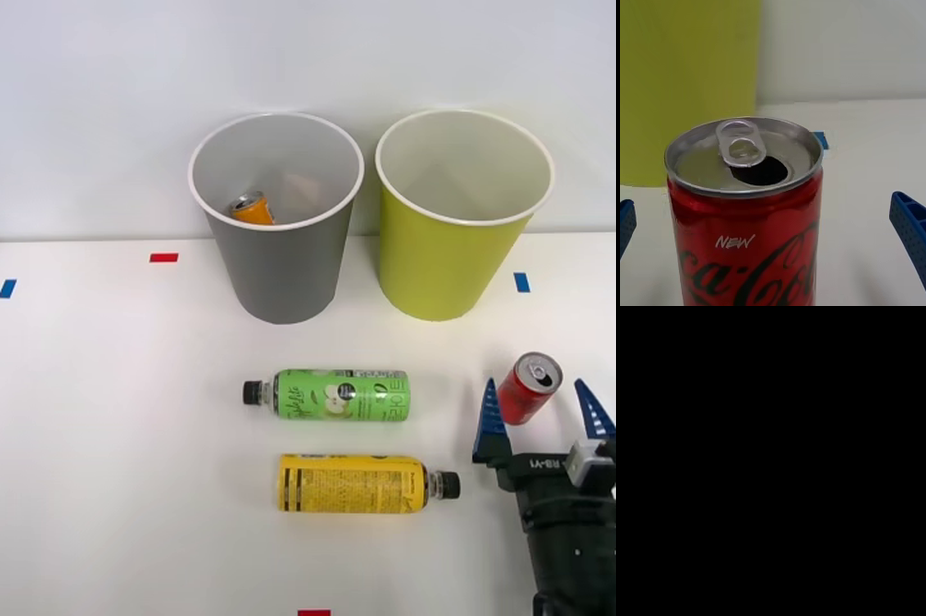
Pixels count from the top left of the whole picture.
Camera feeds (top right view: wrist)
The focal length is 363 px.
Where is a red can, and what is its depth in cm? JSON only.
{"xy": [747, 257], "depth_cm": 10.4}
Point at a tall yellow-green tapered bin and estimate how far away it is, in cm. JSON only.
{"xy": [654, 9], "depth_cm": 23.0}
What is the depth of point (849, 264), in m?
0.208
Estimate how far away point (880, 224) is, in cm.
23.8
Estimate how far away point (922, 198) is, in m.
0.265
